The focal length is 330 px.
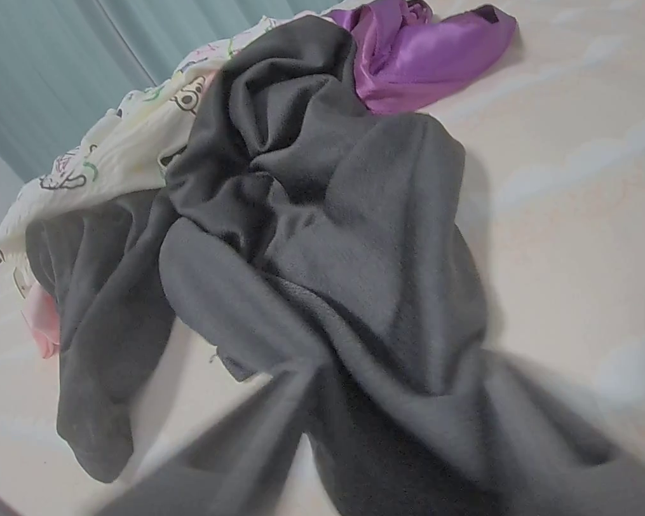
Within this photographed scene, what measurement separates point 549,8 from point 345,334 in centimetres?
29.7

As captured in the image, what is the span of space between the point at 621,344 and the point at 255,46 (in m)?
0.226

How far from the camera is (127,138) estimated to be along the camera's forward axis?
0.192 meters

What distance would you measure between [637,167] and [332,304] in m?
0.131

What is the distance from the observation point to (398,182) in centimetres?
11.7

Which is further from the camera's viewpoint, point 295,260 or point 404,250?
point 295,260

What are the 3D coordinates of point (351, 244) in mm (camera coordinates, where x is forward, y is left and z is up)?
(122, -10, 5)

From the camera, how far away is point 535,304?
0.083 meters

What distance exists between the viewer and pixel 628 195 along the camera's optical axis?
0.260ft

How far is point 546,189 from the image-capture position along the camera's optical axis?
0.101 m

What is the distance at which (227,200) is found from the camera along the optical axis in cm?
16.8

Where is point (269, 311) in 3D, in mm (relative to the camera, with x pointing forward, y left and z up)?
(134, 21, -21)

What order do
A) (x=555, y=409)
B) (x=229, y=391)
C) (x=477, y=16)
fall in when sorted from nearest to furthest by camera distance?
(x=555, y=409) → (x=229, y=391) → (x=477, y=16)

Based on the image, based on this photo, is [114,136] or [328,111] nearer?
[328,111]

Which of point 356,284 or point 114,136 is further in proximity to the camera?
point 114,136

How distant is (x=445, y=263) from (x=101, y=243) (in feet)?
0.664

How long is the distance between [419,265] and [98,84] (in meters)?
2.071

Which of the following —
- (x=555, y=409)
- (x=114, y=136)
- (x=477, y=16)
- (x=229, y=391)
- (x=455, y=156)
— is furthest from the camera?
(x=114, y=136)

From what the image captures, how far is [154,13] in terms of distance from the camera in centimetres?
119.7

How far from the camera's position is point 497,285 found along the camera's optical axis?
93 millimetres

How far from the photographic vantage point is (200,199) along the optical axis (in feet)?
0.573

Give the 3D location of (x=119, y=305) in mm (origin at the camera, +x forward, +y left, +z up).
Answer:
(148, 96, -25)
